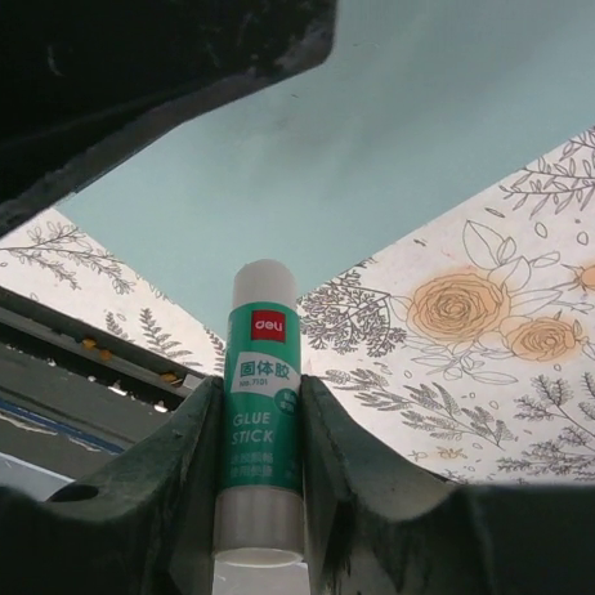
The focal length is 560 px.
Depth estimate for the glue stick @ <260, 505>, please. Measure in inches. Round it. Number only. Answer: 4
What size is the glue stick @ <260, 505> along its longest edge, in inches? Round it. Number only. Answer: 3
